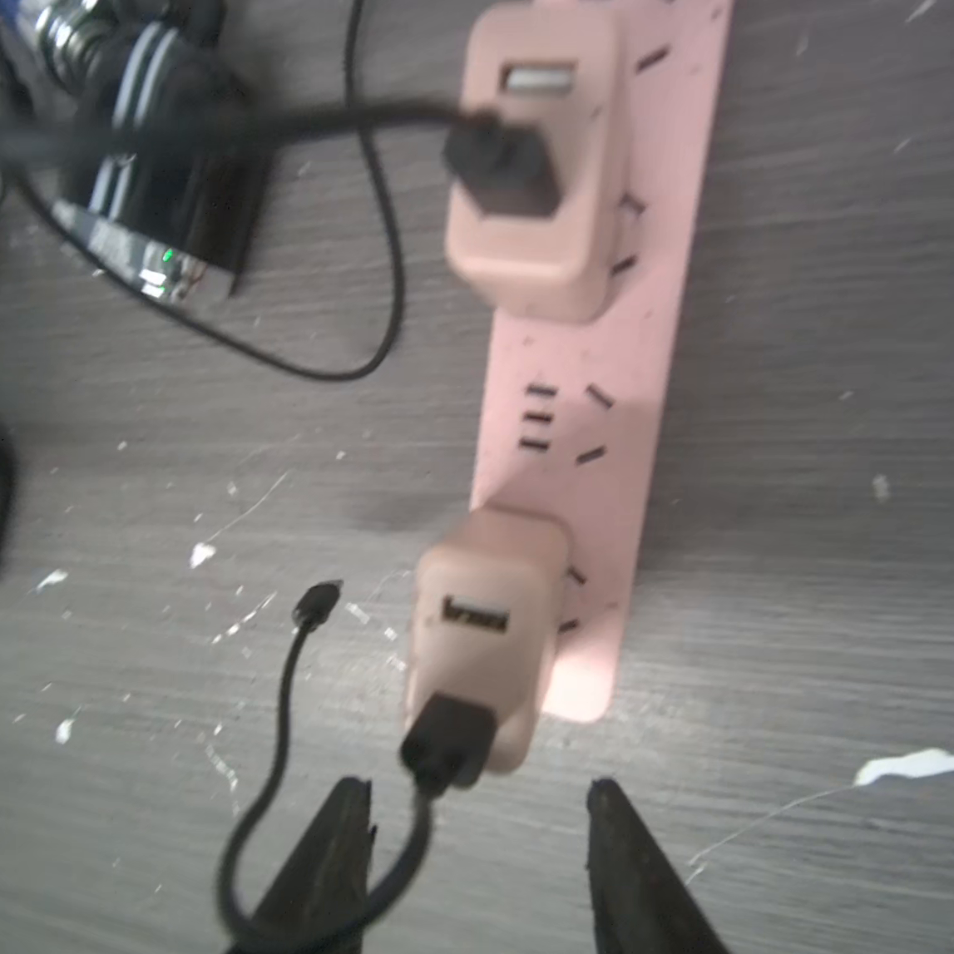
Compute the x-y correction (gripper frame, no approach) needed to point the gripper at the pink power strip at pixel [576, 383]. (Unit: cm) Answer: right 1.8 cm, up 4.9 cm
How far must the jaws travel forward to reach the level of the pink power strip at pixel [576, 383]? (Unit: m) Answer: 0.066 m
